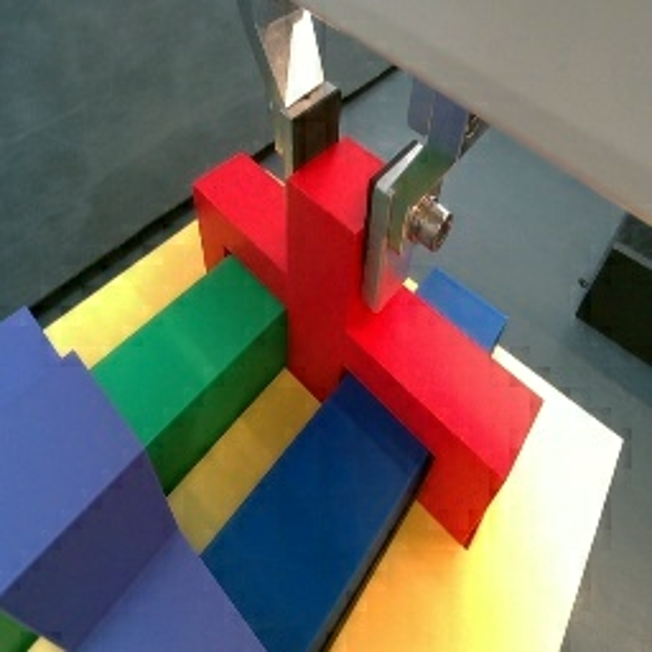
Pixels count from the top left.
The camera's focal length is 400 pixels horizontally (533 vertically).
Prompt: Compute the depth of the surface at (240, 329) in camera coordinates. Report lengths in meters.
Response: 0.164

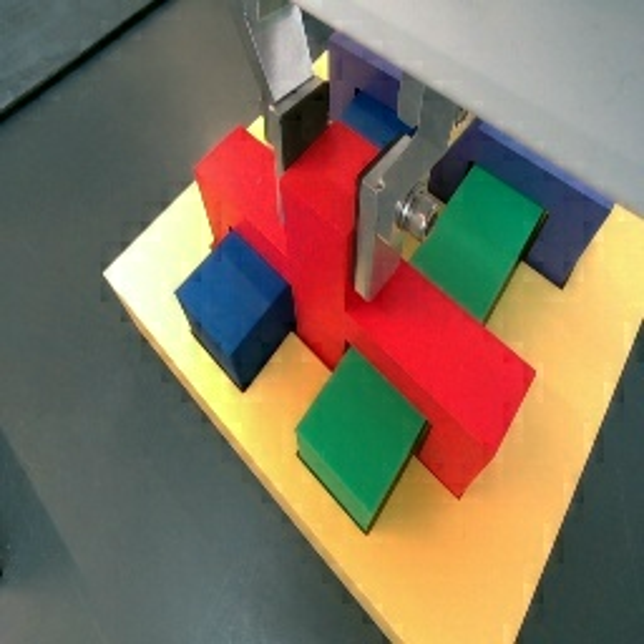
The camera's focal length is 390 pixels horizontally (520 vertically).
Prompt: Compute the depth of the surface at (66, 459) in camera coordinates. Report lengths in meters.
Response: 0.231

